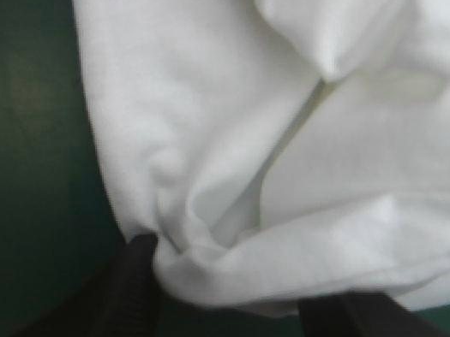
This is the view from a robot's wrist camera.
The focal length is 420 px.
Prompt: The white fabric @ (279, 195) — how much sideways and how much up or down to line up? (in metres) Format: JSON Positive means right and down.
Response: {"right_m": 0.011, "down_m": -0.025}

